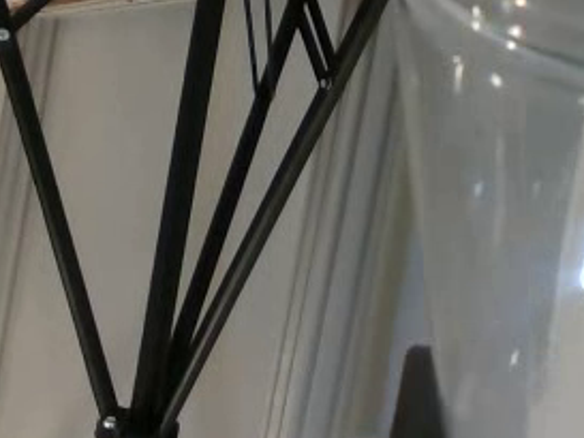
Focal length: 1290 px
Relative to the camera, the surface at x=127, y=107 sits at a depth of 2.06 m.
Going straight from the surface at x=75, y=124 to the surface at x=210, y=392 covers 0.92 m.
The camera sees the surface at x=279, y=432 at a depth of 1.16 m.
Going straight from the surface at x=131, y=88 to the surface at x=127, y=107 covers 0.03 m.
From the viewpoint of this photo, the surface at x=131, y=88 is 2.05 m away.
Measured in 3D, the distance from the surface at x=167, y=122 to the surface at x=279, y=432 is 0.80 m.
